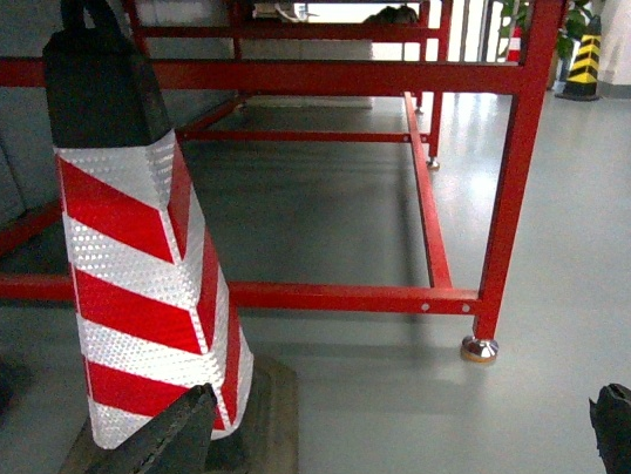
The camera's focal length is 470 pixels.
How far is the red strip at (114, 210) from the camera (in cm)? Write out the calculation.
Actual size ≈ 5.3 cm
Opposite edges: (103, 233), (124, 193)
Size in the image = √((124 - 103)² + (233 - 193)²) = 45 px
Depth = focal length · actual size / size in the image = 470 · 5.3 / 45 = 55.4 cm
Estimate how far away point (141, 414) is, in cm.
64.1
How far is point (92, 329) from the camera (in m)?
0.585
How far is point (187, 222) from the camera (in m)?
0.596
